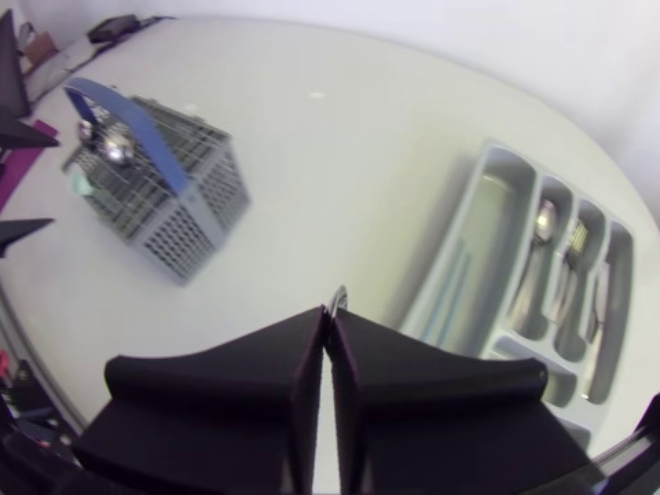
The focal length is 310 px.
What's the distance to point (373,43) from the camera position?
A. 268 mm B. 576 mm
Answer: B
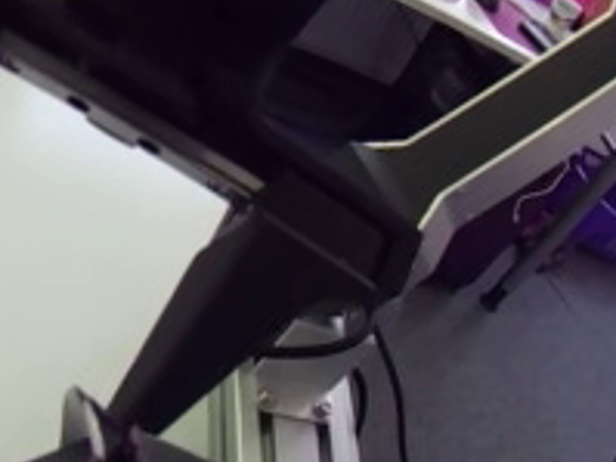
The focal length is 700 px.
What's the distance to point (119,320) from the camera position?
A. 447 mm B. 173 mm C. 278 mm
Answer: A
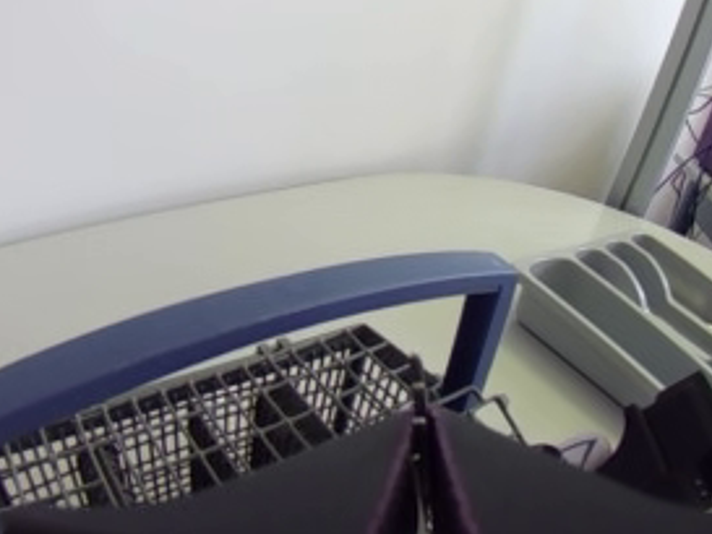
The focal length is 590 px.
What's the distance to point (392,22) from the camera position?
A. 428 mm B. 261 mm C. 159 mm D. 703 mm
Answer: D
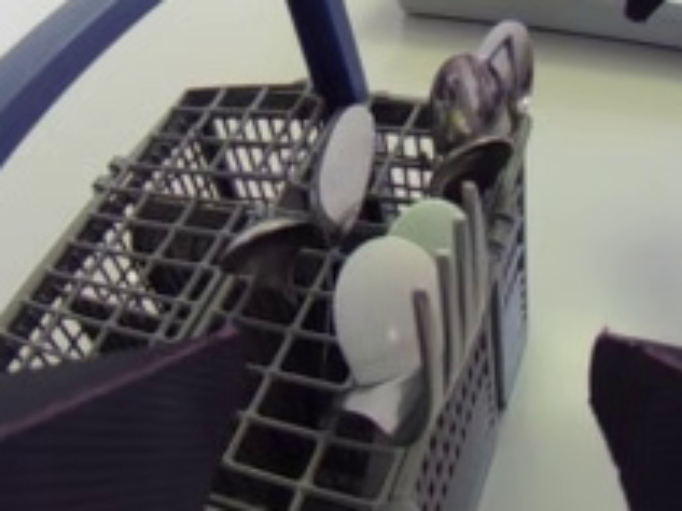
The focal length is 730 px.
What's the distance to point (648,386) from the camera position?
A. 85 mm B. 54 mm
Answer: A
